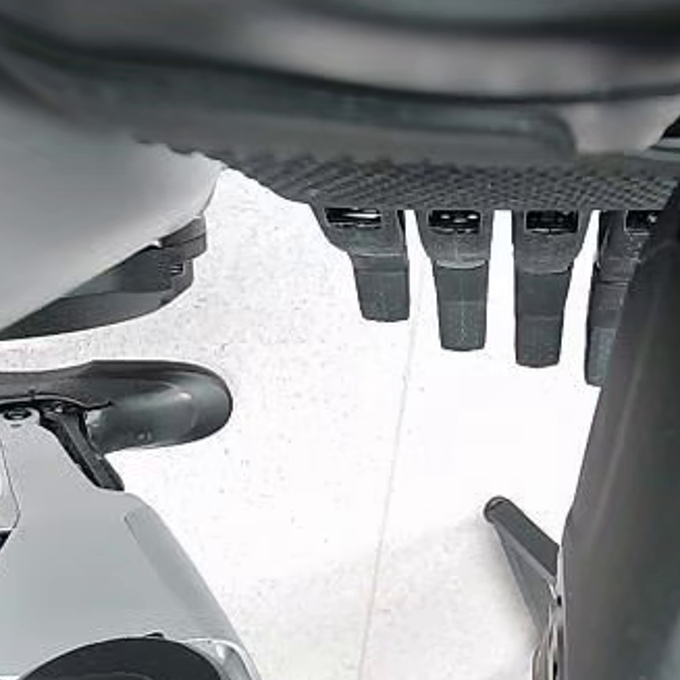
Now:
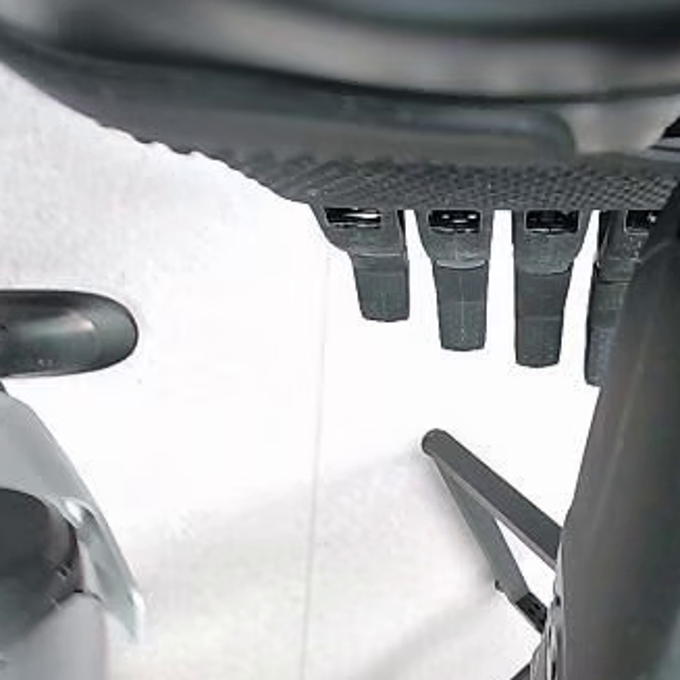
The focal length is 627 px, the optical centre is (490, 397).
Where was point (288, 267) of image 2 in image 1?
[374, 341]
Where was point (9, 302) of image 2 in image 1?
[114, 376]
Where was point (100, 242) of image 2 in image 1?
[203, 317]
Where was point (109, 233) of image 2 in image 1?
[212, 309]
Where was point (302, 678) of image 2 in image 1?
out of view
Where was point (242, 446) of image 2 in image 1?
[315, 513]
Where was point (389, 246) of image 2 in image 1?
on the gripper
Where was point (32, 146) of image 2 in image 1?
hidden
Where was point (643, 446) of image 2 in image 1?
on the gripper
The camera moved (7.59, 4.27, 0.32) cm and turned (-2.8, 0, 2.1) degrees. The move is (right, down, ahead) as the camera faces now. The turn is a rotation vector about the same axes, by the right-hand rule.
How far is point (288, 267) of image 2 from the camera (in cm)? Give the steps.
Same point in image 1: (374, 341)
Lens distortion: small
With the camera's turn undone = (374, 341) rotated by (2.8, 0, -2.1) degrees = (371, 314)
Shift in x = 371 - 288 = 83 px
Pixels from centre = 371 - 490 = -119 px
Depth = (focal length * move right - pixels from centre * move ahead) / shift = (627 * 7.59 - (-119) * 0.32) / 83 = (4758.93 - (-38.08)) / 83 = 4797.01 / 83 = 57.8 cm
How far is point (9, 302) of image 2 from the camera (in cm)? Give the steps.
Same point in image 1: (114, 376)
Lens distortion: small
With the camera's turn undone = (114, 376) rotated by (2.8, 0, -2.1) degrees = (112, 359)
Shift in x = 112 - 9 = 103 px
Pixels from centre = 112 - 490 = -378 px
Depth = (focal length * move right - pixels from centre * move ahead) / shift = (627 * 7.59 - (-378) * 0.32) / 103 = (4758.93 - (-120.96)) / 103 = 4879.89 / 103 = 47.4 cm
